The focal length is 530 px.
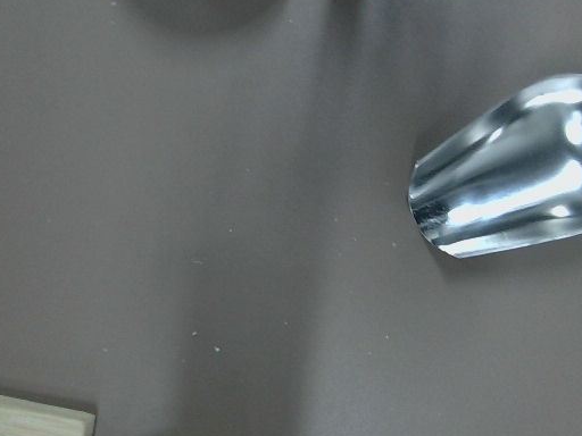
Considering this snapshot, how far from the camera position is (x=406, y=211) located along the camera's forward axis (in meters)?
0.359

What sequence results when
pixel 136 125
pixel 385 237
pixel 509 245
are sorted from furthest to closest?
pixel 136 125 → pixel 385 237 → pixel 509 245

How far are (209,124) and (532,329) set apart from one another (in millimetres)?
264

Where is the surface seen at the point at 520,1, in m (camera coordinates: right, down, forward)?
(0.159, -0.151, 0.358)

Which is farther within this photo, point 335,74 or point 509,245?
point 335,74

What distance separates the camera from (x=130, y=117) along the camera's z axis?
1.265 feet

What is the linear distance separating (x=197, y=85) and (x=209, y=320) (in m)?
0.167

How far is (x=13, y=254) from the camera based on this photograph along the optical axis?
0.390 m

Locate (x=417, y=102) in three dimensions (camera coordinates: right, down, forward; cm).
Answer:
(8.8, -8.0, 36.3)

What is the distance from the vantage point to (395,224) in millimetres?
360

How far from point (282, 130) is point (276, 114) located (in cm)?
1.2

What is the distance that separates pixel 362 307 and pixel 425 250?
59mm

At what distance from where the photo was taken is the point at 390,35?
1.205 feet

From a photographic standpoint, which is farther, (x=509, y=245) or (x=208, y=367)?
(x=208, y=367)

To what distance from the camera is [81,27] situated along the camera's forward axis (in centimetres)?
39.4

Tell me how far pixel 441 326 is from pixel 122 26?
1.025 feet

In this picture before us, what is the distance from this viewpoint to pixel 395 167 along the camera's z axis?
0.362 metres

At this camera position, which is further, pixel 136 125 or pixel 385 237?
pixel 136 125

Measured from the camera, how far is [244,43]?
379 mm

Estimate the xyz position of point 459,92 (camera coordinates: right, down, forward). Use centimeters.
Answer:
(11.7, -8.7, 36.0)

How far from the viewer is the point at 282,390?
362mm

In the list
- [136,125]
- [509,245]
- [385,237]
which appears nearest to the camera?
[509,245]

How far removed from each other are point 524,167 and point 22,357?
0.369m
